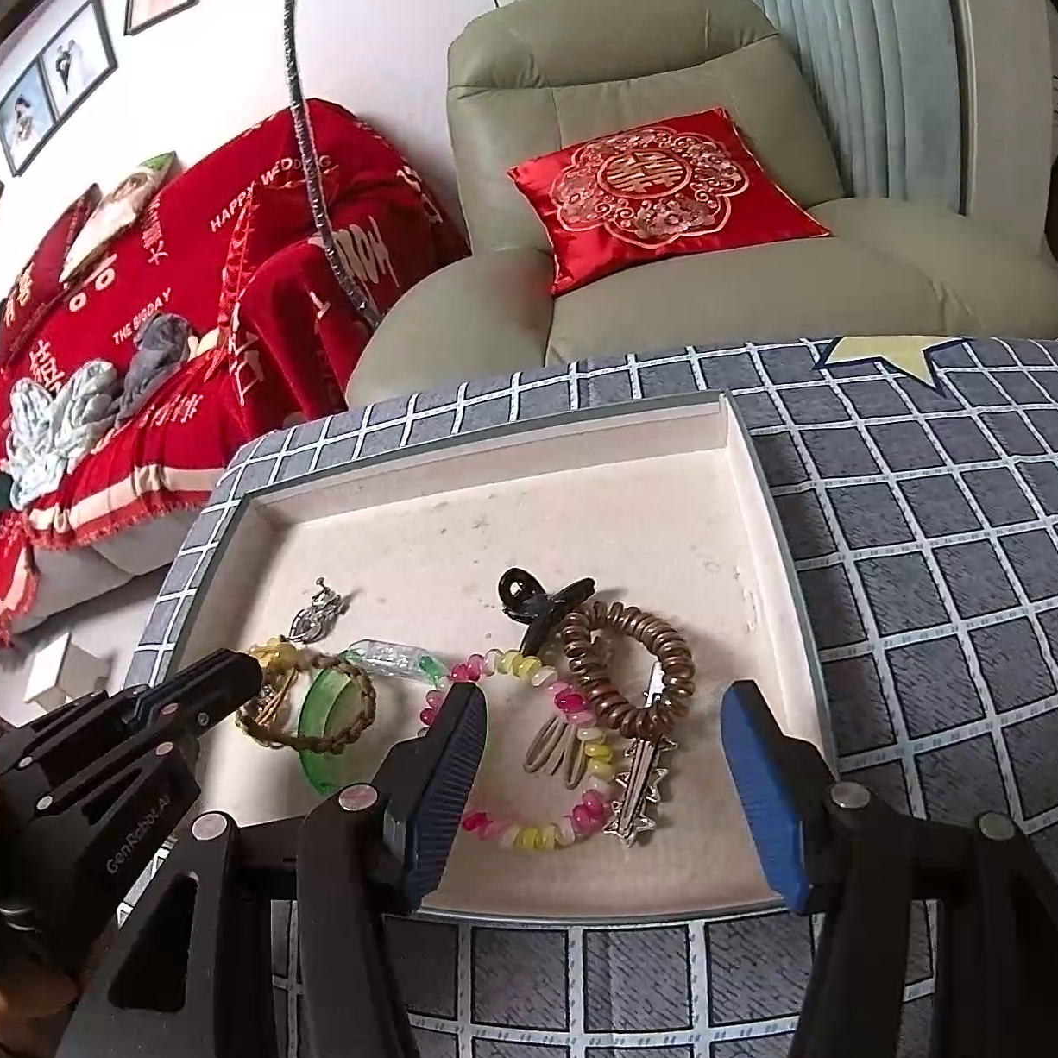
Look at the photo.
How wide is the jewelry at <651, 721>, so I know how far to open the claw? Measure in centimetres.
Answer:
Around 3.9 centimetres across.
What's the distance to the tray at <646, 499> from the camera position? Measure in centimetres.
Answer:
Estimated at 24.8 centimetres.
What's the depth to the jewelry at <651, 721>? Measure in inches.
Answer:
Roughly 6.6 inches from the viewpoint.
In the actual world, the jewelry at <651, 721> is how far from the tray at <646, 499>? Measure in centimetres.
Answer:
They're about 11.5 centimetres apart.
